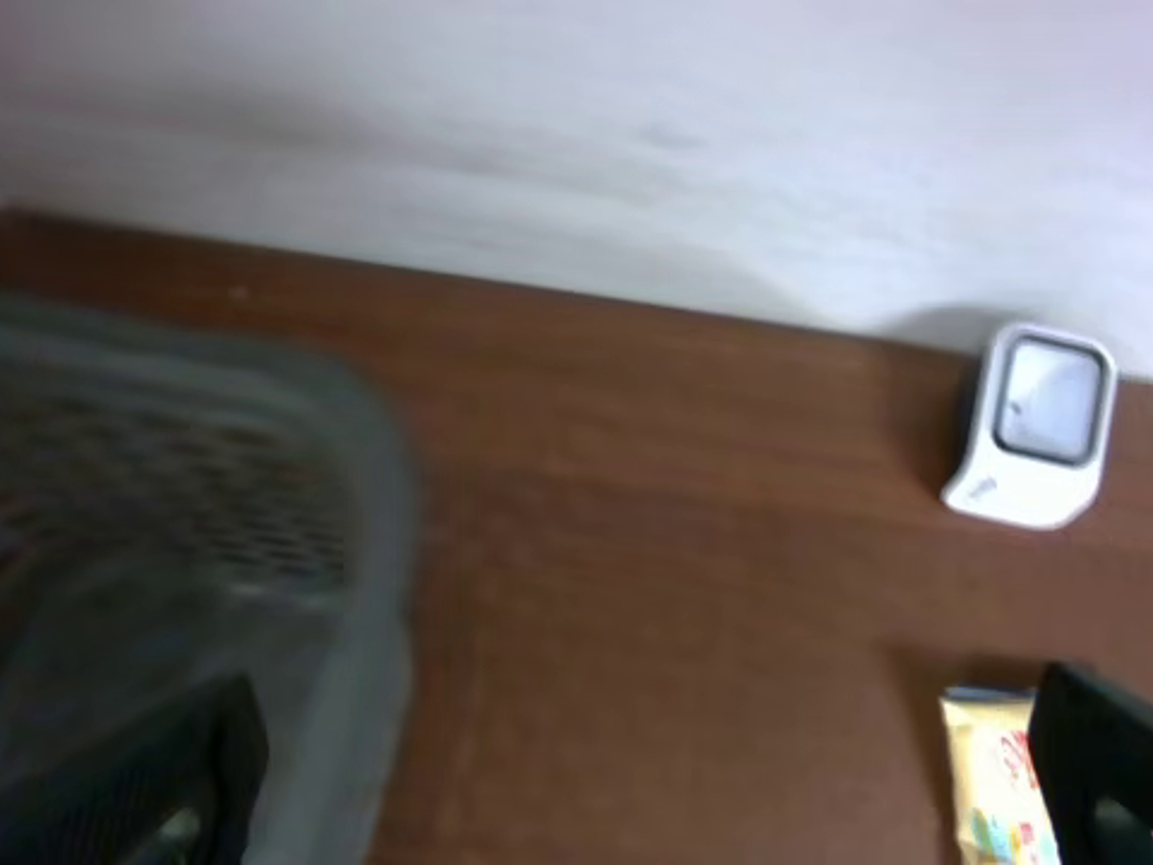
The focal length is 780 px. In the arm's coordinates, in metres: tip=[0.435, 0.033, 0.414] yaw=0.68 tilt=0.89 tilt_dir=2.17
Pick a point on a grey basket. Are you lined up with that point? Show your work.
Grey basket: pixel (152, 496)
Going straight down, the gripper lands at: (580, 778)
Offset right in the image ~ -0.226 m
Offset up in the image ~ 0.125 m
Image right, in the arm's axes = (cos(yaw), sin(yaw)) = (cos(0.68), sin(0.68)) = (0.778, 0.629)
Image up, in the arm's axes = (-sin(yaw), cos(yaw)) = (-0.629, 0.778)
Move = offset right * image right + offset up * image up = -0.226 * (0.778, 0.629) + 0.125 * (-0.629, 0.778) = (-0.254, -0.045) m
Target = tip + move = (0.435, 0.033) + (-0.254, -0.045) = (0.181, -0.012) m
Distance to move = sqrt((-0.254)**2 + (-0.045)**2) = 0.258 m
Lined up (within 0.02 m)? 0.258 >= 0.02, so no
